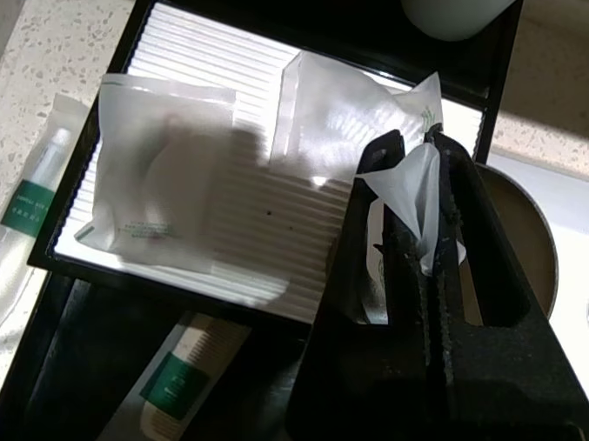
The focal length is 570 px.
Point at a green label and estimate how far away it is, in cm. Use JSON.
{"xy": [31, 200], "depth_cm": 32.9}
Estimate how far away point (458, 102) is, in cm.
33.7
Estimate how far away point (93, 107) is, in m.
0.294
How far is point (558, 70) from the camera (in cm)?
42.9
